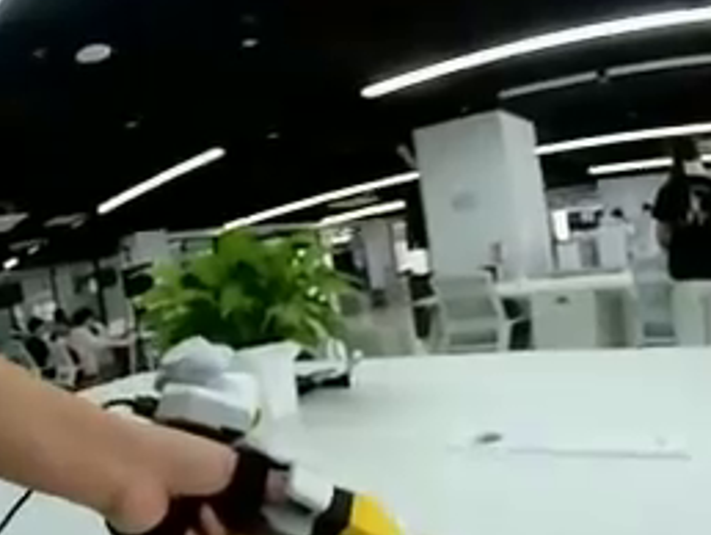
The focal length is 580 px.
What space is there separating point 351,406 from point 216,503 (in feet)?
2.131

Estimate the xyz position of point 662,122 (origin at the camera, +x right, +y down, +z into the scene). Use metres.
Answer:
(3.232, -1.723, 5.577)

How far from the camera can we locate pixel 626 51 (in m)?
4.582

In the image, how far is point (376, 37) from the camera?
3971mm

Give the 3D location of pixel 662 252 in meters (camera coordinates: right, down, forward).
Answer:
(1.561, -0.142, 2.712)

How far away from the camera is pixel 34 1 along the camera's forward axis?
8.844 ft

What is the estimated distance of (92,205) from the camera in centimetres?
584.5

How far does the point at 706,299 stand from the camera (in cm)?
247.4

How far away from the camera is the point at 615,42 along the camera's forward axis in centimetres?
444.0

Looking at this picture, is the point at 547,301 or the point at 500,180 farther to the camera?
the point at 500,180

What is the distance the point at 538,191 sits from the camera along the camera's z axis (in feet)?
19.402

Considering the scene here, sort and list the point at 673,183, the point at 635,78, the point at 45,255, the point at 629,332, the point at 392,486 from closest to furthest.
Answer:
the point at 392,486 < the point at 673,183 < the point at 629,332 < the point at 635,78 < the point at 45,255

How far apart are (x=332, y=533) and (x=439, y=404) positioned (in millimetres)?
559

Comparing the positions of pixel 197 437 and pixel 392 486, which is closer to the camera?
pixel 197 437

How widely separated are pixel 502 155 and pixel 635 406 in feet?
17.423

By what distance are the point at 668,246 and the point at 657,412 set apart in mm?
2303

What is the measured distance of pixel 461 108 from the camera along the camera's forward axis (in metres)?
5.930
